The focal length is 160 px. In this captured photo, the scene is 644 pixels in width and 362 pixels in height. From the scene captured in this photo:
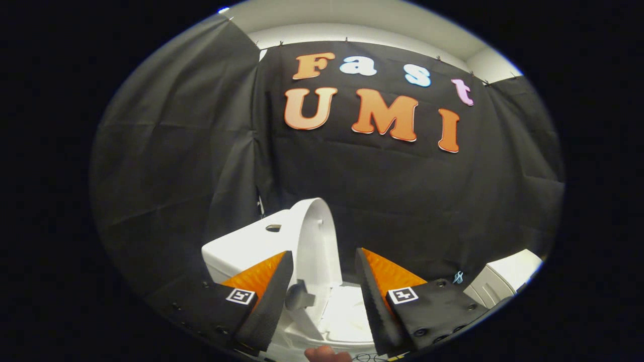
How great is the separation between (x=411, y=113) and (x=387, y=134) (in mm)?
252

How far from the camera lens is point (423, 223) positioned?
932 mm

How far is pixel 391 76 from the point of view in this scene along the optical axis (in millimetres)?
824

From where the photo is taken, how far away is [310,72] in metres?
0.927

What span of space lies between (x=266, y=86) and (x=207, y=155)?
0.786m

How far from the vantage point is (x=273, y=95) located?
3.311ft

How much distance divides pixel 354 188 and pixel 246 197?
690mm

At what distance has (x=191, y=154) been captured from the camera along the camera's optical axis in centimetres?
62.5

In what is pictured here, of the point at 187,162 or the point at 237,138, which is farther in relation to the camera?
the point at 237,138

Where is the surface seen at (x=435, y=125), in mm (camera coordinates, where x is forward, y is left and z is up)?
(825, -711, 468)

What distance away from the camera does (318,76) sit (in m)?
0.921

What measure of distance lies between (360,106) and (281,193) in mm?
852

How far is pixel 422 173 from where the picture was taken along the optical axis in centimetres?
89.2

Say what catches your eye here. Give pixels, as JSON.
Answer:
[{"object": "seat", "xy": [346, 313]}, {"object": "cistern", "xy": [246, 244]}]

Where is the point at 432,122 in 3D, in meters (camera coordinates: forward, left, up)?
(0.826, -0.690, 0.489)

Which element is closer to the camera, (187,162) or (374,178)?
(187,162)

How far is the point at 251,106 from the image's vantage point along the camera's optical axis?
37.46 inches

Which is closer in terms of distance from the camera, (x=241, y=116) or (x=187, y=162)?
(x=187, y=162)
